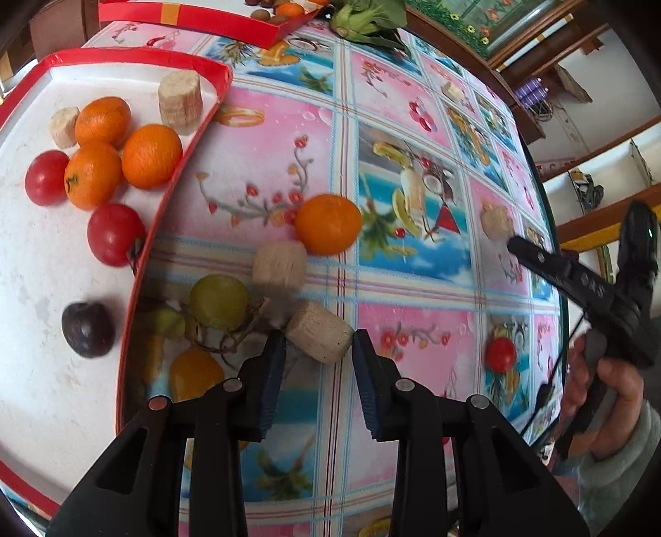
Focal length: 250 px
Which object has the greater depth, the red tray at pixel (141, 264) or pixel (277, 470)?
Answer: pixel (277, 470)
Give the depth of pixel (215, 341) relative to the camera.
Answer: ~11.7 cm
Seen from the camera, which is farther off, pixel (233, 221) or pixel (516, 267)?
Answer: pixel (516, 267)
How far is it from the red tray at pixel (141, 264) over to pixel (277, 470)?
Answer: ~12.6 cm
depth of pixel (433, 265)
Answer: ~18.2 cm
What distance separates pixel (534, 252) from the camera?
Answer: ~15.4 cm
